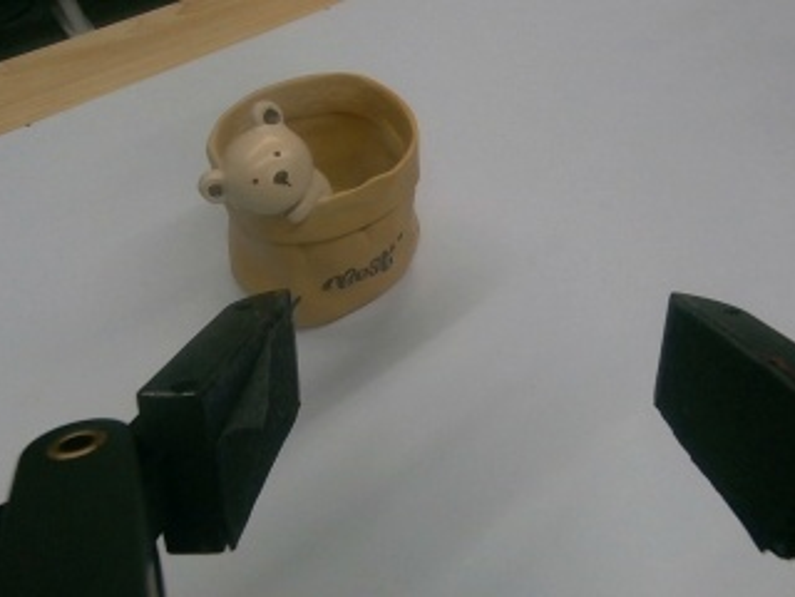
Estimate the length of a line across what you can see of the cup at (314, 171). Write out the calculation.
Actual span ≈ 9.9 cm
Opposite edges: (278, 82), (368, 303)
Span in the image = sqrt((368 - 278)^2 + (303 - 82)^2) = 239 px
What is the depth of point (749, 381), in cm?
7.7
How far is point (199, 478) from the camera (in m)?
0.070
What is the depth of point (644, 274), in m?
0.273
